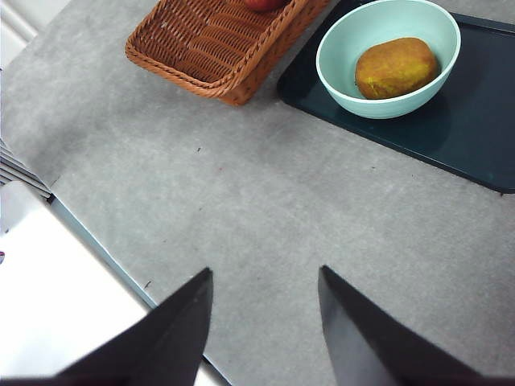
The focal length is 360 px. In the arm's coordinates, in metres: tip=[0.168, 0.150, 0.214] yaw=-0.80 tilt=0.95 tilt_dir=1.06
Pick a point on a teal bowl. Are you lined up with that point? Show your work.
Teal bowl: at (338, 48)
Spot straight below the gripper: (356, 349)
Error right in the image ≈ 0.023 m, after correcting for the viewing angle (in raw pixels, the point is left of the landing spot)
Error up in the image ≈ 0.266 m
Image right, in the arm's axes = (cos(yaw), sin(yaw)) = (cos(-0.80), sin(-0.80)) = (0.697, -0.717)
Image up, in the arm's axes = (-sin(yaw), cos(yaw)) = (0.717, 0.697)
Move = error right · image right + error up · image up = 0.023 · (0.697, -0.717) + 0.266 · (0.717, 0.697) = (0.207, 0.169) m
Target = tip + move = (0.168, 0.150) + (0.207, 0.169) = (0.375, 0.319) m
Distance to move = √(0.207² + 0.169²) = 0.267 m
Lined up (within 0.02 m)? 0.267 ≥ 0.02, so no
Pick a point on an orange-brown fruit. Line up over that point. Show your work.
Orange-brown fruit: at (396, 67)
Spot straight below the gripper: (356, 349)
Error right in the image ≈ 0.070 m
Error up in the image ≈ 0.219 m
Image right, in the arm's axes = (cos(yaw), sin(yaw)) = (cos(-0.80), sin(-0.80)) = (0.697, -0.717)
Image up, in the arm's axes = (-sin(yaw), cos(yaw)) = (0.717, 0.697)
Move = error right · image right + error up · image up = 0.070 · (0.697, -0.717) + 0.219 · (0.717, 0.697) = (0.206, 0.102) m
Target = tip + move = (0.168, 0.150) + (0.206, 0.102) = (0.374, 0.252) m
Distance to move = √(0.206² + 0.102²) = 0.230 m
Lined up before the move (within 0.02 m)? 0.230 ≥ 0.02, so no
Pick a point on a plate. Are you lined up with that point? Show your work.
Plate: at (475, 121)
Spot straight below the gripper: (356, 349)
Error right in the image ≈ 0.127 m
Error up in the image ≈ 0.181 m
Image right, in the arm's axes = (cos(yaw), sin(yaw)) = (cos(-0.80), sin(-0.80)) = (0.697, -0.717)
Image up, in the arm's axes = (-sin(yaw), cos(yaw)) = (0.717, 0.697)
Move = error right · image right + error up · image up = 0.127 · (0.697, -0.717) + 0.181 · (0.717, 0.697) = (0.218, 0.035) m
Target = tip + move = (0.168, 0.150) + (0.218, 0.035) = (0.386, 0.185) m
Distance to move = √(0.218² + 0.035²) = 0.221 m
Lined up (within 0.02 m)? 0.221 ≥ 0.02, so no
